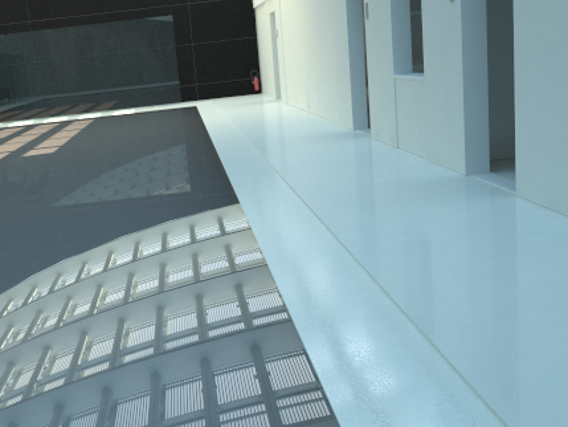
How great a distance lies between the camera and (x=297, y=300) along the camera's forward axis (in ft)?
22.3

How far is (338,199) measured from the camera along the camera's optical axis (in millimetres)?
10825

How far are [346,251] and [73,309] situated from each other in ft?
6.66

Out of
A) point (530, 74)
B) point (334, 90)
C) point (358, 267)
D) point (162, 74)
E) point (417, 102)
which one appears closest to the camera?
point (358, 267)

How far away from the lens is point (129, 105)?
124 feet

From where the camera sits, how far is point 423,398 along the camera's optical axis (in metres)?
4.63

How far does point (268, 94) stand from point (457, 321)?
103 ft

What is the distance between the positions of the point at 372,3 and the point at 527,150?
283 inches

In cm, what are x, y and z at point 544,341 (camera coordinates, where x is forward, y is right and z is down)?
(525, 116, 57)

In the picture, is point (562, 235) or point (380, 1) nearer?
point (562, 235)

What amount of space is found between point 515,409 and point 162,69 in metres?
34.2

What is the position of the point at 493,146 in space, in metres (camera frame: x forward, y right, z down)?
(12.74, 2.18, -0.65)

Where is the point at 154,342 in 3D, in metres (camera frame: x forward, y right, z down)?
(6.07, -0.68, 0.67)

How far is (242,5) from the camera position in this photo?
128ft

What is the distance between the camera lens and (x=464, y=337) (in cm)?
544

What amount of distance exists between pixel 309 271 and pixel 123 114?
2865cm

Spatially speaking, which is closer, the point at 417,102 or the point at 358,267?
the point at 358,267

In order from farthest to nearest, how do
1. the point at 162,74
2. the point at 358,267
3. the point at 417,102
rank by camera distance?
the point at 162,74 > the point at 417,102 > the point at 358,267

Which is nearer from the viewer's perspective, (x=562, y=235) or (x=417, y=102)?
(x=562, y=235)

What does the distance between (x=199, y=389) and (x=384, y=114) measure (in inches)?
443

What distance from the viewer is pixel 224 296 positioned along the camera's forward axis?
281 inches

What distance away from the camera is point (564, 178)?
28.4ft

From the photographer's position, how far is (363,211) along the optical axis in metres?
9.90
